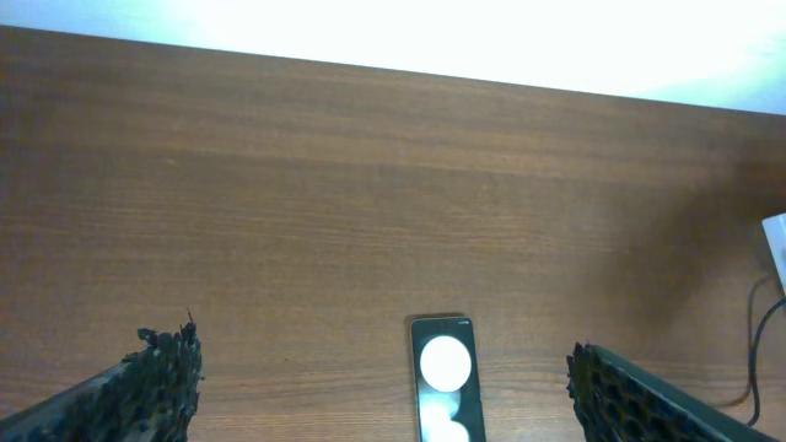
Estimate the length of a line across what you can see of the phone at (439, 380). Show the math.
Physical span ≈ 6.9 cm
Endpoints: (415, 383), (478, 377)
Apparent span = √((478 - 415)² + (383 - 377)²) = 63 px
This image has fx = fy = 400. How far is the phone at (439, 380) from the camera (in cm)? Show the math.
Distance from the camera = focal length × physical span / apparent span = 400 × 6.9 / 63 = 43.8 cm
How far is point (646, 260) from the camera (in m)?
0.527
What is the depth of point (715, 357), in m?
0.498
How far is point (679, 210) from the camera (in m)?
0.565
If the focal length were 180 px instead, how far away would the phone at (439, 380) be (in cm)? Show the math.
Distance from the camera = focal length × physical span / apparent span = 180 × 6.9 / 63 = 19.7 cm
